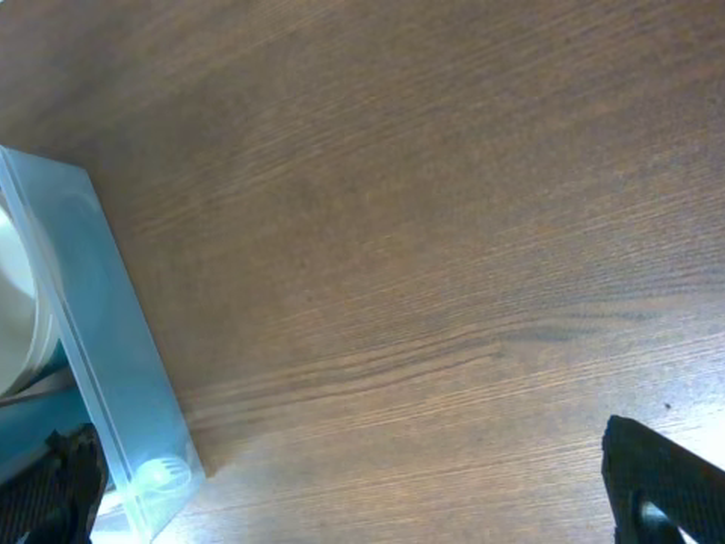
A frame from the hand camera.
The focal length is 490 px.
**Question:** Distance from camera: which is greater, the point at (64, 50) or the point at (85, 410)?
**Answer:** The point at (64, 50).

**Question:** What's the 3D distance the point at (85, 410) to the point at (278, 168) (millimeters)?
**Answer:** About 228 mm.

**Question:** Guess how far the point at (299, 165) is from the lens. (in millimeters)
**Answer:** About 368 mm.

